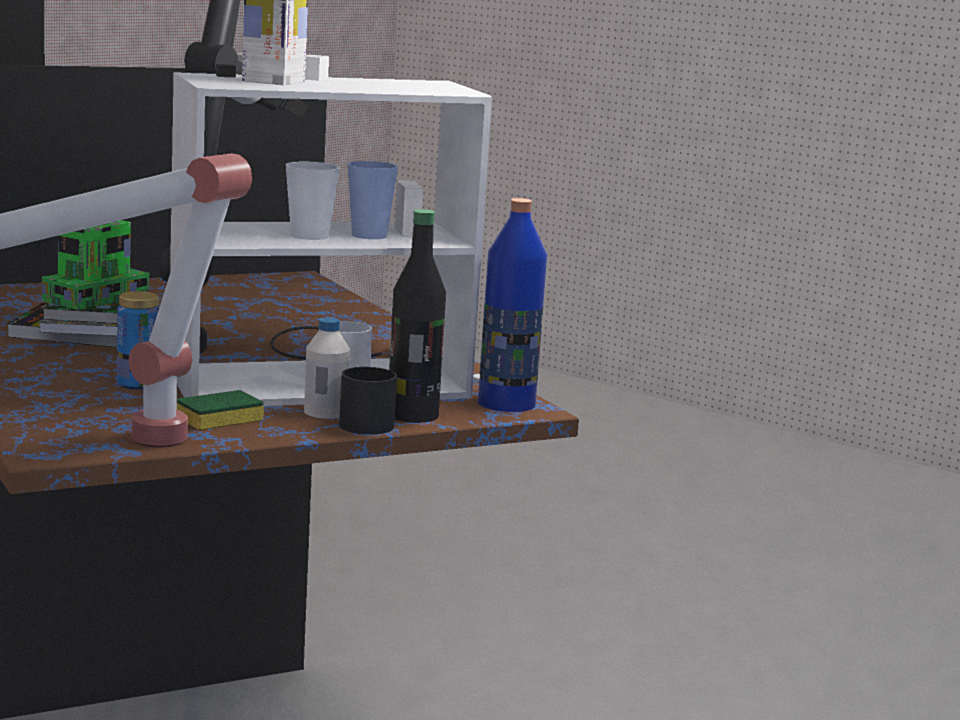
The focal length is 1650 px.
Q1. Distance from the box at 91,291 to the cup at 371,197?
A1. Measured point to point, the cup at 371,197 and the box at 91,291 are 0.53 m apart.

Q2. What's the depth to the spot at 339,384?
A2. The camera sees the spot at 339,384 at a depth of 2.35 m.

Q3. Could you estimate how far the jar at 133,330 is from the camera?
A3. The distance between the camera and the jar at 133,330 comes out to 2.41 m.

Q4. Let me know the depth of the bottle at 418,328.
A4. In this image, the depth of the bottle at 418,328 is roughly 2.33 m.

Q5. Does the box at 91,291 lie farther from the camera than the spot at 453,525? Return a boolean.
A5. False

